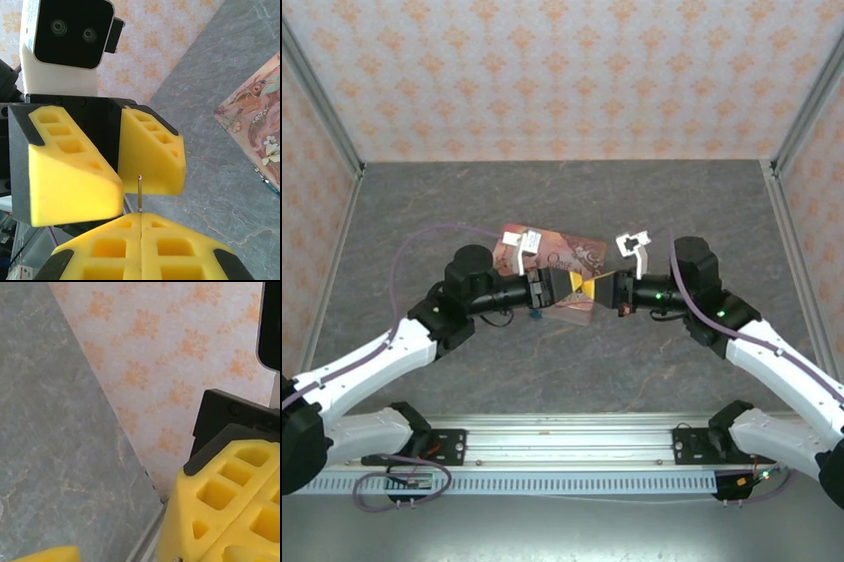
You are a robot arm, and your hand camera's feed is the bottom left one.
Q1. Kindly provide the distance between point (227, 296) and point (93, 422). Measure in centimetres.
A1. 30.5 centimetres

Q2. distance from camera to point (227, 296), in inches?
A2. 25.2 inches

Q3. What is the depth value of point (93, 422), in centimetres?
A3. 59.9 centimetres

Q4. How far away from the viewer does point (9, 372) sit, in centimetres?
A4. 47.8 centimetres

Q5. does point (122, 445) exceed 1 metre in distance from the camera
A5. no

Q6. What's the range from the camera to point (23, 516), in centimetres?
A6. 40.6 centimetres

